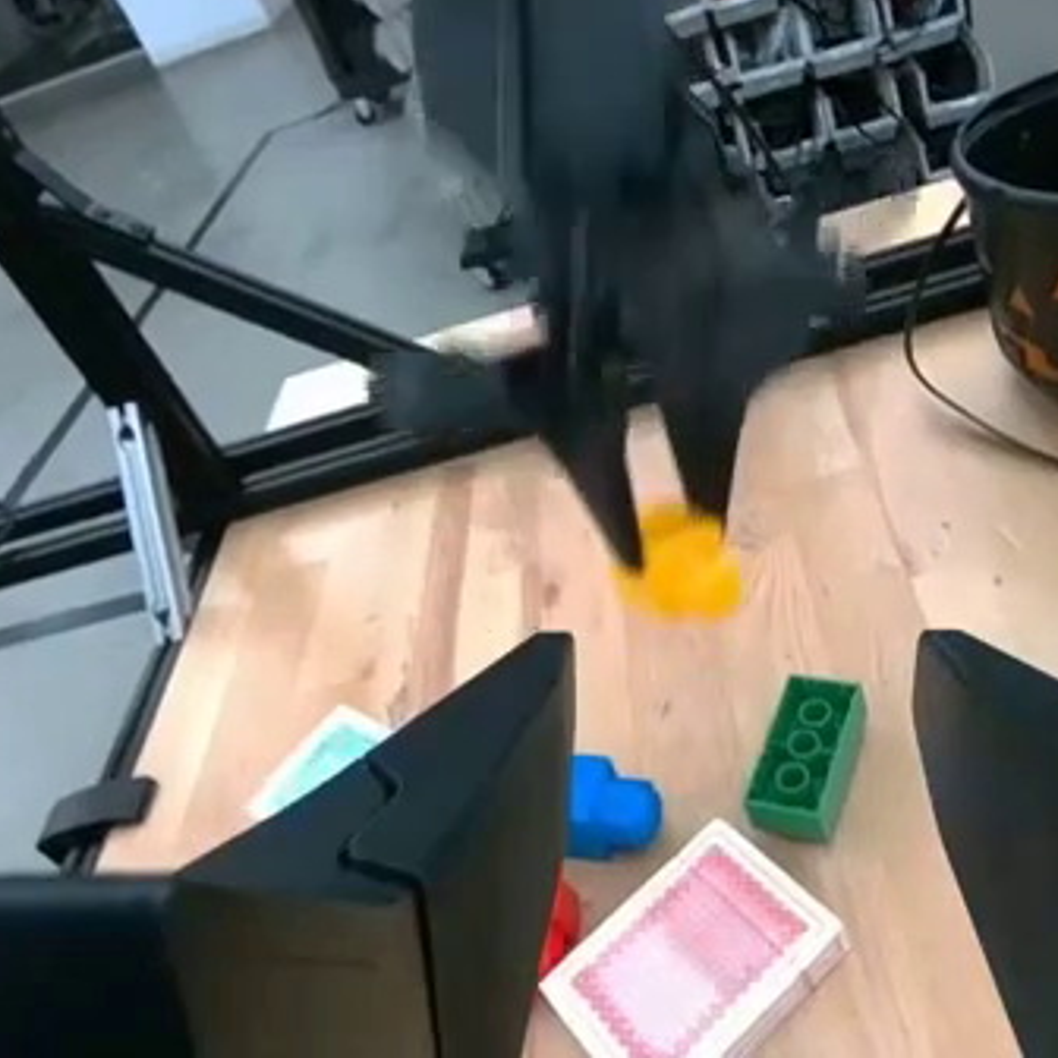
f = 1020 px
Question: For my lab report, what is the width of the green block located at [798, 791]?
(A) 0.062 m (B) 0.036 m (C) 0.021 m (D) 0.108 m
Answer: (B)

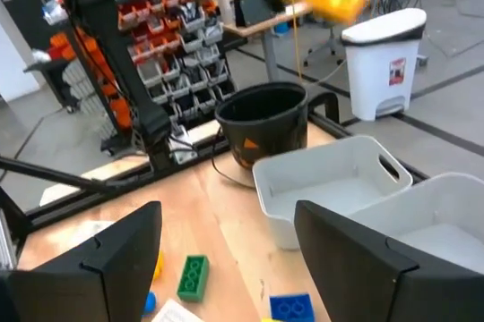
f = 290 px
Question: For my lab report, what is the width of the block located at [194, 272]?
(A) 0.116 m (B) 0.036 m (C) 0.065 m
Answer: (B)

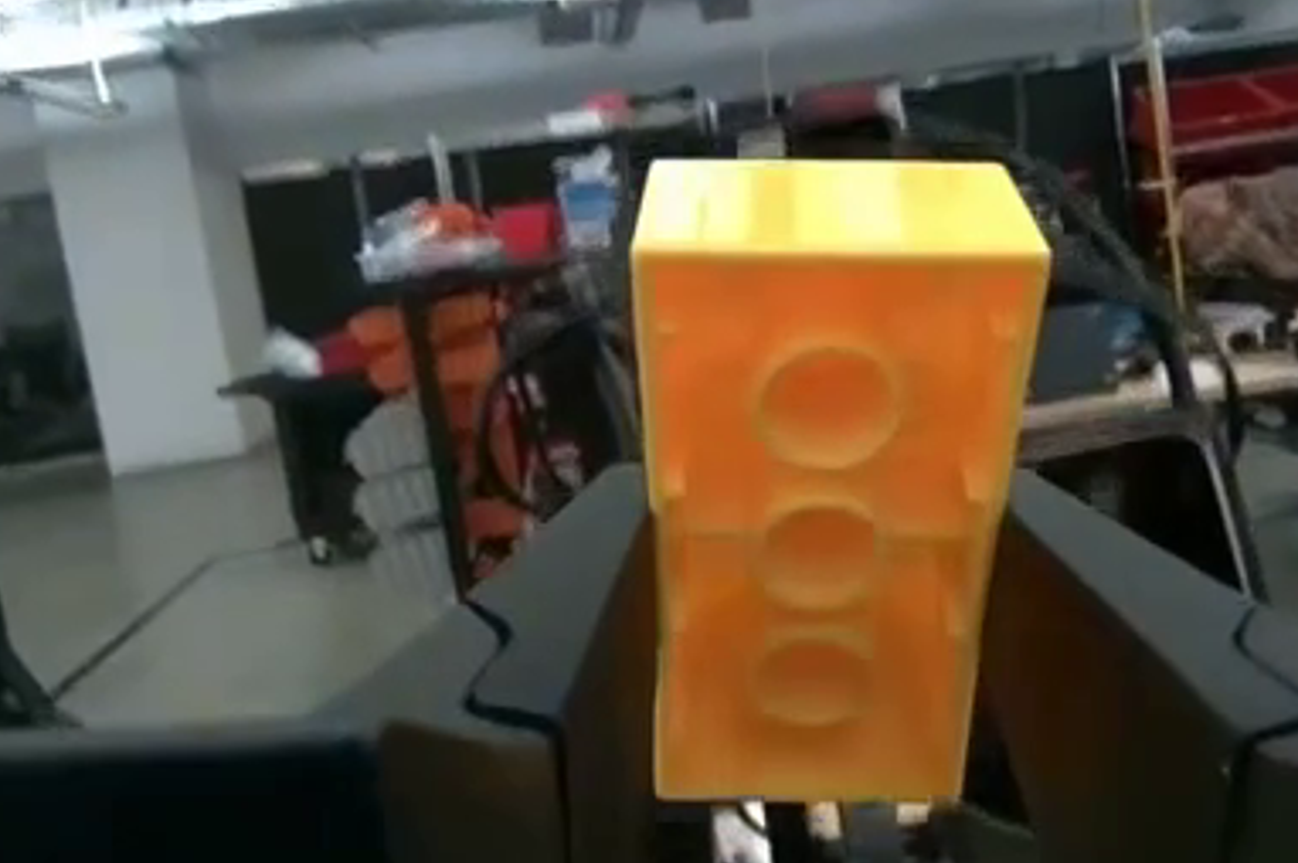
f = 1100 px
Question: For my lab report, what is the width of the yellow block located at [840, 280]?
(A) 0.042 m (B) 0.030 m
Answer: (B)

